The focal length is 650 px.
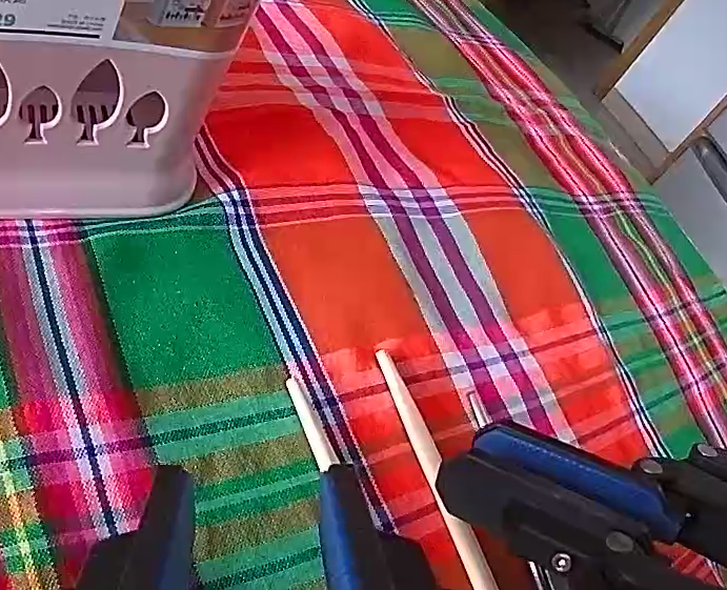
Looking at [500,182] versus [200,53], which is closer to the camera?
[200,53]

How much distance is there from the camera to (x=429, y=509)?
166 mm

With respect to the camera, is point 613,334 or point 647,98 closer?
point 613,334

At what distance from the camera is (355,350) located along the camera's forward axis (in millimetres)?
184

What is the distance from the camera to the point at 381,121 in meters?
0.264

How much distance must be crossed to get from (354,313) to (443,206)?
0.073 m

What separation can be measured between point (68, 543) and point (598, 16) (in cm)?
411.6

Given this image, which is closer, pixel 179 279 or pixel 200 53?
pixel 200 53

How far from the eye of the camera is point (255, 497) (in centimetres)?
14.4

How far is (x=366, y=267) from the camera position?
0.205m

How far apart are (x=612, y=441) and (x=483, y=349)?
0.212 feet

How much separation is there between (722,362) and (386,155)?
20.3cm

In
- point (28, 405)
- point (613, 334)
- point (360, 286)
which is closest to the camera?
point (28, 405)

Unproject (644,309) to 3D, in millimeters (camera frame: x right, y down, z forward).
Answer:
(135, 6, 288)

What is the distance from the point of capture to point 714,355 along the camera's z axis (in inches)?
11.66

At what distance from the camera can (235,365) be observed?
0.162 m

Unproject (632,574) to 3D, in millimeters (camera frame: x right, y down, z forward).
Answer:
(58, 56, 117)

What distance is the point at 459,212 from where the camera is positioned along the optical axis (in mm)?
247

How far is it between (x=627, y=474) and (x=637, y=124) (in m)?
2.876

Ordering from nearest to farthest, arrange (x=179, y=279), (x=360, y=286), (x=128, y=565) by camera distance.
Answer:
1. (x=128, y=565)
2. (x=179, y=279)
3. (x=360, y=286)

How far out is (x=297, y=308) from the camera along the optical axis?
183 millimetres

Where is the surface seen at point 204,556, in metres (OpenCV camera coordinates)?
(-0.033, 0.057, 0.130)

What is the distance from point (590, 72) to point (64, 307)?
326.3 cm
